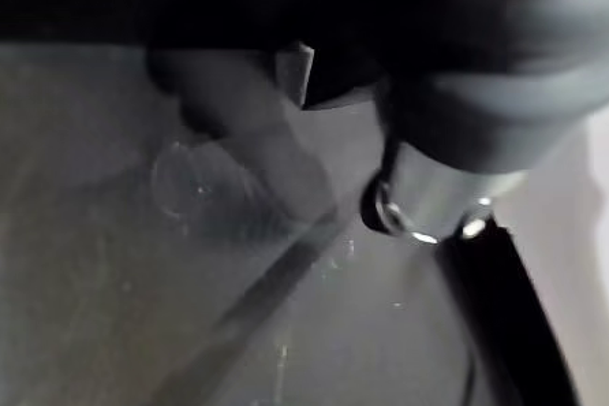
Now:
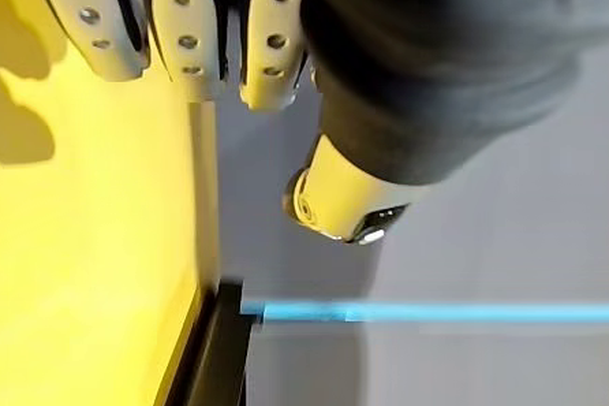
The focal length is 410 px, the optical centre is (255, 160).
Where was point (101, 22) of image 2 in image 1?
moved
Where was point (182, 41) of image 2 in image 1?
moved
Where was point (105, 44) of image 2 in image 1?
moved
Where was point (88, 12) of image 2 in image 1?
moved
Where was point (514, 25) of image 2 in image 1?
moved
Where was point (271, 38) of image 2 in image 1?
moved
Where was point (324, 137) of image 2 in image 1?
on the gripper
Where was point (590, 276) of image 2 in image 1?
out of view
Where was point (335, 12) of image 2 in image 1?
on the gripper
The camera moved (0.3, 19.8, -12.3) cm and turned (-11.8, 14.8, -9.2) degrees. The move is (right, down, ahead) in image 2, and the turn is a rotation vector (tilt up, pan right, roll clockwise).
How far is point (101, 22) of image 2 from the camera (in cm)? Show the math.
Same point in image 1: it moved, so can't triangulate
Depth by eye: about 10.0 cm
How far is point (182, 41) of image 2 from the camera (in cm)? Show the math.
Same point in image 1: it moved, so can't triangulate
Depth by eye: about 11.0 cm
